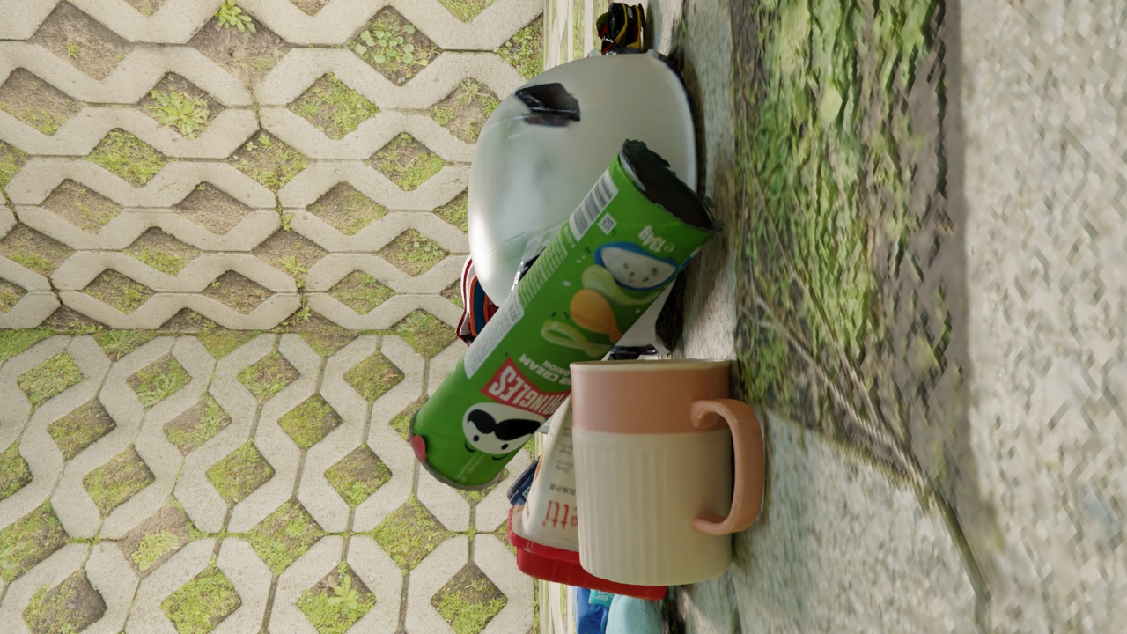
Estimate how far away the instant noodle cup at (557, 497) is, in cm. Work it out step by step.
Edge pixels: (564, 401), (662, 598)
Real span parallel to the image plane: about 14.9 cm
Apparent span = sqrt((662 - 564)^2 + (598 - 401)^2) = 220 px
Focal length: about 810 px
Distance from the camera = focal length * real span / apparent span = 810 * 14.9 / 220 = 54.9 cm
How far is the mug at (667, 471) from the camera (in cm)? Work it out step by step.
Edge pixels: (667, 360), (667, 585)
Real span parallel to the image plane: about 11.3 cm
Apparent span = 585 - 360 = 225 px
Distance from the camera = focal length * real span / apparent span = 810 * 11.3 / 225 = 40.7 cm
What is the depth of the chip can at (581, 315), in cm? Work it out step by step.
Edge pixels: (677, 177), (435, 477)
Real span parallel to the image plane: about 23.0 cm
Apparent span = sqrt((677 - 435)^2 + (477 - 177)^2) = 385 px
Distance from the camera = focal length * real span / apparent span = 810 * 23.0 / 385 = 48.4 cm
